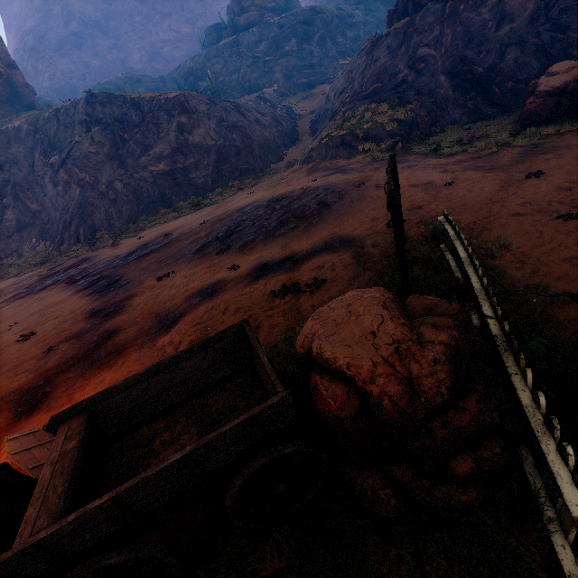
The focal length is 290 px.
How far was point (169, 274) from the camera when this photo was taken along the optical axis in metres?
12.0

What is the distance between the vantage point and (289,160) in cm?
2748

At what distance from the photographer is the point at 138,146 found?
28531 mm

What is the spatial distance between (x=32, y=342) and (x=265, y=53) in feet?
199

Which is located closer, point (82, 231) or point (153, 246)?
point (153, 246)

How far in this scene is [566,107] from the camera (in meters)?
12.6

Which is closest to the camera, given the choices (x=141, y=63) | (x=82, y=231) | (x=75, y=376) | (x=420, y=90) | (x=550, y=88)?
(x=75, y=376)

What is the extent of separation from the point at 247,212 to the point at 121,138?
73.1 ft

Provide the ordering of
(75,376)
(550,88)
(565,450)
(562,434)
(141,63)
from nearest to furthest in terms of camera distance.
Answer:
1. (565,450)
2. (562,434)
3. (75,376)
4. (550,88)
5. (141,63)

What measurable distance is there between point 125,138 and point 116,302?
26652 millimetres

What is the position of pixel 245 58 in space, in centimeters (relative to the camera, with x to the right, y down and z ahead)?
(-800, -4214, 5278)

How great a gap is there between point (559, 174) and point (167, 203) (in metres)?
27.2

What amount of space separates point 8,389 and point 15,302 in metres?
11.4

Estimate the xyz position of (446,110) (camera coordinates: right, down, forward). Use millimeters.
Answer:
(10719, -12132, 19656)

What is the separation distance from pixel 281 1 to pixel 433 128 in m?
66.9

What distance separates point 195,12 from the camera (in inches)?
2867

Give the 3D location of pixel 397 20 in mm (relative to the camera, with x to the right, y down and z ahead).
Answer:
(10444, -25784, 27734)

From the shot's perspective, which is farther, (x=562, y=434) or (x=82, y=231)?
(x=82, y=231)

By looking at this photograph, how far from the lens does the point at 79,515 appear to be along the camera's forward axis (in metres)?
2.37

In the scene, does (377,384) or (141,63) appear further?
(141,63)

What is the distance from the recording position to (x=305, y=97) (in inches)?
1812

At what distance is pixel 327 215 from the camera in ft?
40.1

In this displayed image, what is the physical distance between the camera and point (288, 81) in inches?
1956
